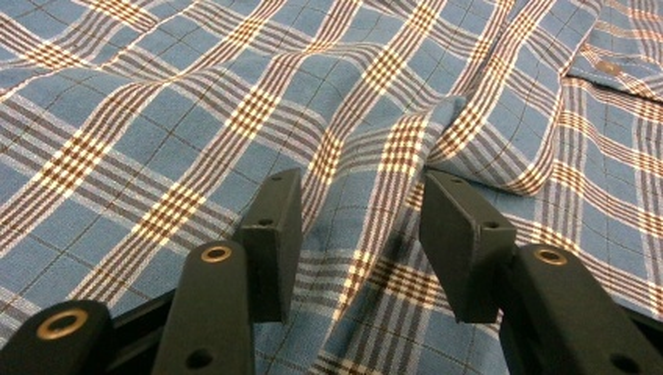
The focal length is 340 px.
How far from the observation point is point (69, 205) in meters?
0.116

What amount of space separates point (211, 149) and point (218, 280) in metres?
0.082

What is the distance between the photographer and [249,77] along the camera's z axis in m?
0.147

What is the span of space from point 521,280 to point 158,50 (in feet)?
0.586

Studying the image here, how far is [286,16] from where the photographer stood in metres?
0.184

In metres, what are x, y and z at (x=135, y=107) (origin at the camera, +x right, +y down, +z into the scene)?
(-0.076, -0.031, 0.130)

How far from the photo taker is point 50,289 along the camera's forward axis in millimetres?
104

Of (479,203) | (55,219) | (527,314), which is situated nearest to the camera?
(527,314)

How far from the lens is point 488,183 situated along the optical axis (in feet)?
0.487

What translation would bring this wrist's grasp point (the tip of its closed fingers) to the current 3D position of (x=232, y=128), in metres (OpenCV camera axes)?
(-0.050, -0.031, 0.024)

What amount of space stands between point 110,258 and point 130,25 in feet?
0.413

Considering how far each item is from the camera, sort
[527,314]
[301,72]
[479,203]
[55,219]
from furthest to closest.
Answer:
[301,72]
[55,219]
[479,203]
[527,314]

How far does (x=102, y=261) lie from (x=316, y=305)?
0.237 ft

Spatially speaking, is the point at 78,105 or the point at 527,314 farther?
the point at 78,105

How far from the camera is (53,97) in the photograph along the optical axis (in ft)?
0.420

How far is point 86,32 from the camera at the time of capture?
0.541 feet

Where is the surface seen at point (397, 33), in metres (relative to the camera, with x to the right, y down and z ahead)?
(0.035, -0.083, 0.181)

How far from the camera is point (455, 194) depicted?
88 mm

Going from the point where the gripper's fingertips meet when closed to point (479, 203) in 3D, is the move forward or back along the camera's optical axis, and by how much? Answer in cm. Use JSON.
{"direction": "back", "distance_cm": 3.0}

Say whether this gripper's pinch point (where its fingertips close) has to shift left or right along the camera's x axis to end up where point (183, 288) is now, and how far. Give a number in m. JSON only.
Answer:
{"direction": "left", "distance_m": 0.036}

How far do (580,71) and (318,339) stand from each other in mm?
226

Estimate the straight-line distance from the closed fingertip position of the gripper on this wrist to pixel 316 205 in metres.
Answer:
0.019

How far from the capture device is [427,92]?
16.8cm

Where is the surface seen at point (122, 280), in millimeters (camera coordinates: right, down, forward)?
(-67, 30, 108)

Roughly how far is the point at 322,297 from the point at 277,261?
0.032 metres

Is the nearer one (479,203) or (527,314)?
(527,314)
